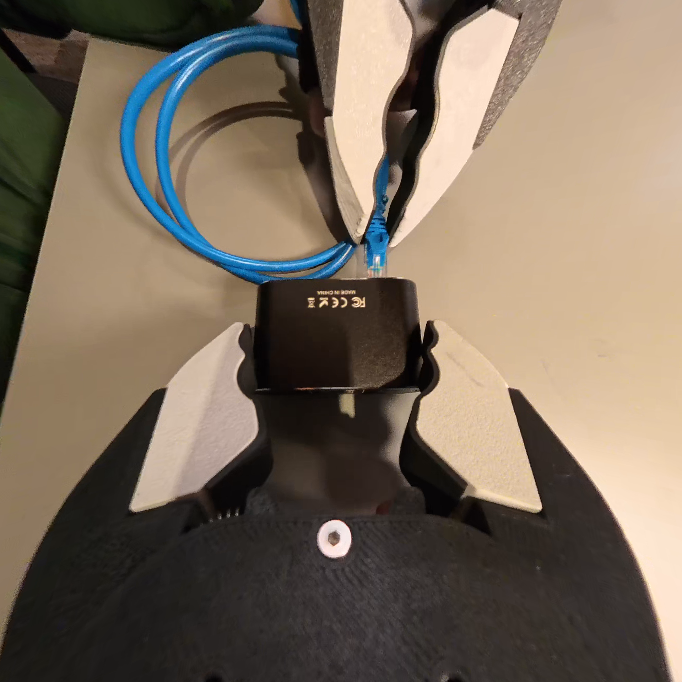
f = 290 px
Distance (point (569,340), point (427,423)) (millimeters) = 139
point (569,340) depth from viewpoint (millimeters) = 162
camera-nearest of point (10,162) and point (427,423) = point (427,423)
distant one of point (216,358), point (261,83) = point (261,83)
further back: point (179,119) or point (344,243) = point (179,119)
